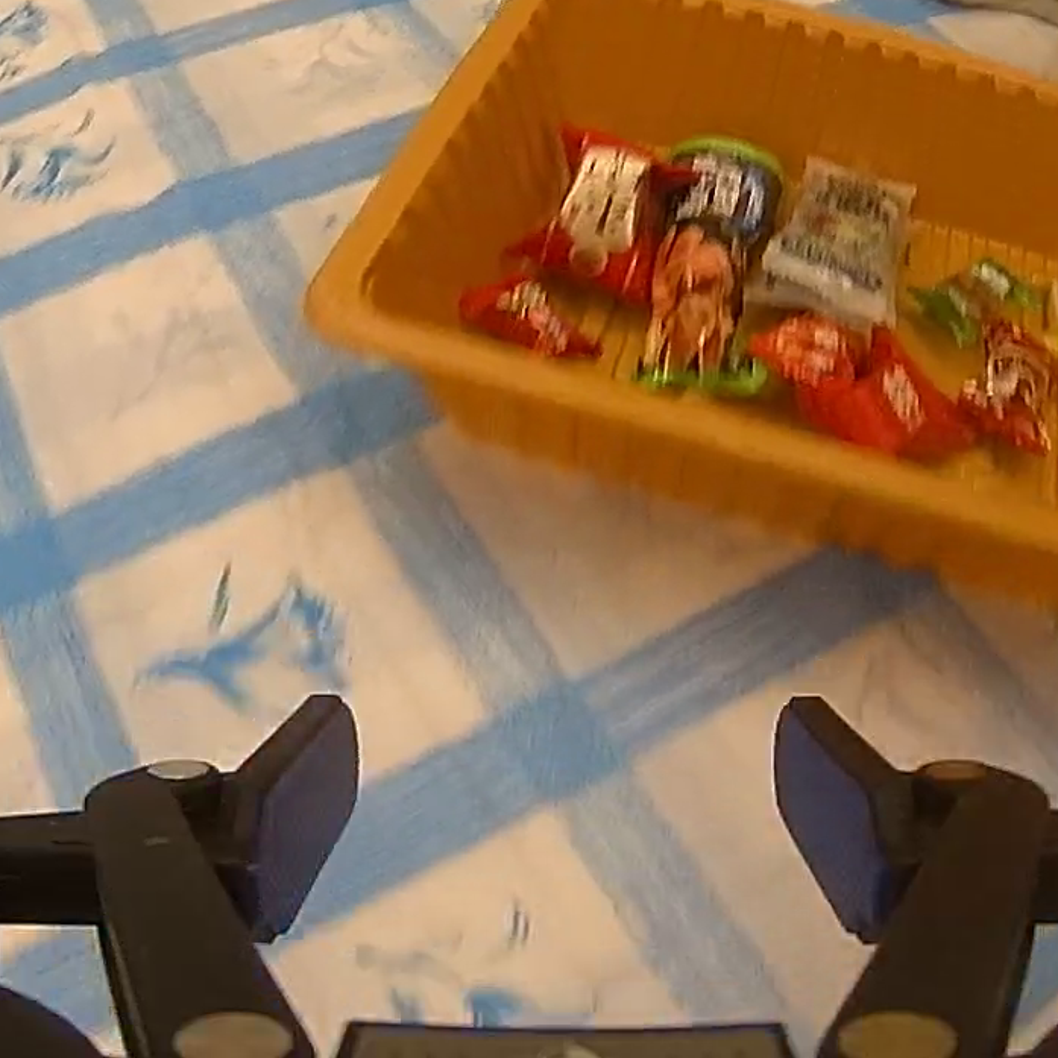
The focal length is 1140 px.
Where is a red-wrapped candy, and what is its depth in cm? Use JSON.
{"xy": [515, 307], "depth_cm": 34.8}
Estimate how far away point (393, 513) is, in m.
0.33
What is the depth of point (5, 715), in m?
0.28
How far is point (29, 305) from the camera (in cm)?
36.5
